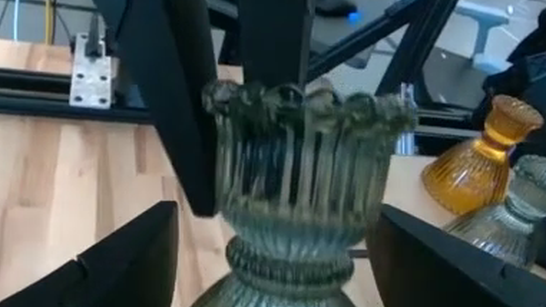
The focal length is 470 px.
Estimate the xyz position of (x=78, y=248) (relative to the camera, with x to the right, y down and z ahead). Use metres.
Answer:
(-0.187, 0.091, 0.430)

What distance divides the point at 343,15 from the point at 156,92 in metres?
0.911

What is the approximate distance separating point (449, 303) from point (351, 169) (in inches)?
1.02

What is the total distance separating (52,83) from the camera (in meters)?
0.585

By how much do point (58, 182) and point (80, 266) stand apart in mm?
459

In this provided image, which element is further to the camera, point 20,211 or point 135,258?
point 20,211

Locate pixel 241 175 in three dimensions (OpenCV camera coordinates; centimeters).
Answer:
(-0.6, 0.4, 8.1)

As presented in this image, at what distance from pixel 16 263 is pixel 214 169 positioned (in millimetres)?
390

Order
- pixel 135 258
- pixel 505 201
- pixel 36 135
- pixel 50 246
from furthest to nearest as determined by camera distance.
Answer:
pixel 36 135 > pixel 50 246 > pixel 505 201 > pixel 135 258

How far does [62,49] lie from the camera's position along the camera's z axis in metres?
0.673

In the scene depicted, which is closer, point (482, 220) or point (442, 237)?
point (442, 237)

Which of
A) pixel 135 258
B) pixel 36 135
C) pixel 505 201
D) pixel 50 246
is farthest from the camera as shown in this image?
pixel 36 135

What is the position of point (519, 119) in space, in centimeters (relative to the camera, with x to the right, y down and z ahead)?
(18.8, -2.6, 37.2)

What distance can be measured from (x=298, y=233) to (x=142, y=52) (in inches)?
1.70

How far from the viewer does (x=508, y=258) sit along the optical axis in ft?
1.073

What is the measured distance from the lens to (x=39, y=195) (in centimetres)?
46.2

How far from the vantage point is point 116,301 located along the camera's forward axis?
0.211ft

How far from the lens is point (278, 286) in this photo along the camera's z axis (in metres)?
0.083

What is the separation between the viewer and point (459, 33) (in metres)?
1.875

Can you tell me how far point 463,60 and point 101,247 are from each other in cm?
194.6

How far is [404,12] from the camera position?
0.602m

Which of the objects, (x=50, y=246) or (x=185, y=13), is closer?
(x=185, y=13)

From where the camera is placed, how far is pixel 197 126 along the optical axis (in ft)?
0.285
